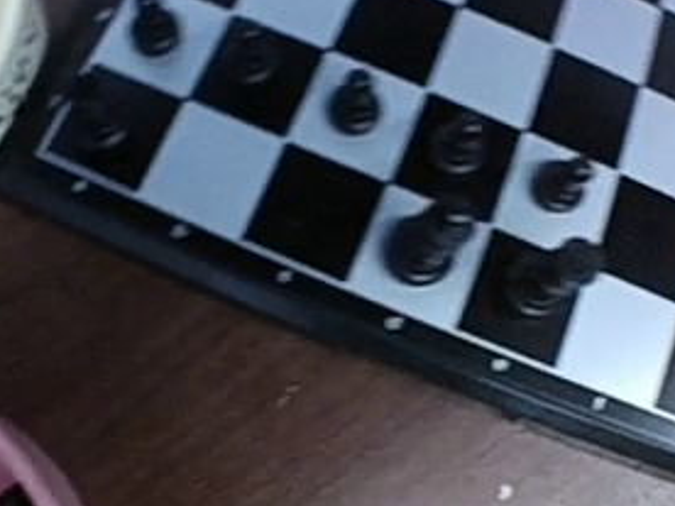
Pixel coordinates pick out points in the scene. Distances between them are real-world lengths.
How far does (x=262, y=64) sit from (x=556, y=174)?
0.295 ft

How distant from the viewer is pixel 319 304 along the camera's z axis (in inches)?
8.74

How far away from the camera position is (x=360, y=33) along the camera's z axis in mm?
241

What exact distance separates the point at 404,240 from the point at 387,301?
1.7 cm

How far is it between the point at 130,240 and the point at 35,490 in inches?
2.90

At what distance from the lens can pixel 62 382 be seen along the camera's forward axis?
22.8 centimetres

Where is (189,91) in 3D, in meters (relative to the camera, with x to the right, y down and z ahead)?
(-0.043, -0.047, 0.233)

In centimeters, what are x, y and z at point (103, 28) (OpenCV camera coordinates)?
(-7.1, -6.7, 23.6)

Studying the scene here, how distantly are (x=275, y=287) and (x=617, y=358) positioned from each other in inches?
3.89

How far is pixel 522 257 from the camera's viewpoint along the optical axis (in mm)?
223

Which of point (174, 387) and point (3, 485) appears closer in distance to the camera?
point (3, 485)

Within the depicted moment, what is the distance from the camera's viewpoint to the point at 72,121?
22.7cm

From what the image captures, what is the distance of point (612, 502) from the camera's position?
23.2cm

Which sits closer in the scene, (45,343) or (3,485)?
(3,485)

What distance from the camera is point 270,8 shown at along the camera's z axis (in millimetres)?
241

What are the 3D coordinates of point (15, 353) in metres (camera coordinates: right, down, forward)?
(-0.094, 0.031, 0.228)

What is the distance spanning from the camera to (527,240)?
230 mm

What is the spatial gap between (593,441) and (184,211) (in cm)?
13.1

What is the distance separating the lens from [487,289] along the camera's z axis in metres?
0.226

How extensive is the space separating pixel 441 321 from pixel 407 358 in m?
0.014

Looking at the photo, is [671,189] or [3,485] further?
[671,189]
